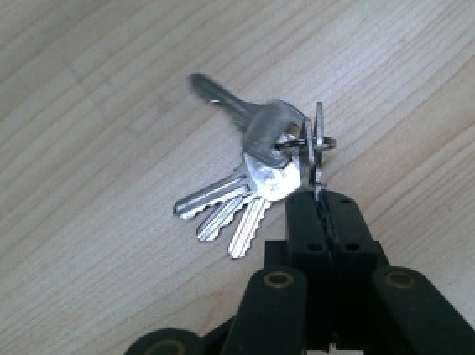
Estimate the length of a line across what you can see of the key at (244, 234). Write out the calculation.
Real size ~ 2.5 cm
Edge pixels: (233, 256), (263, 198)
Size in pixels = sqrt((263 - 233)**2 + (256 - 198)**2) = 65 px
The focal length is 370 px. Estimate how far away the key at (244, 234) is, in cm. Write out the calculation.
Depth = focal length * real size / size in pixels = 370 * 2.5 / 65 = 14.2 cm
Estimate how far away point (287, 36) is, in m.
0.14
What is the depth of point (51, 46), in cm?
14.4
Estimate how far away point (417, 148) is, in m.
0.14
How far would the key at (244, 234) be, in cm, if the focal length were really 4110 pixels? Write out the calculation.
Depth = focal length * real size / size in pixels = 4110 * 2.5 / 65 = 158.1 cm
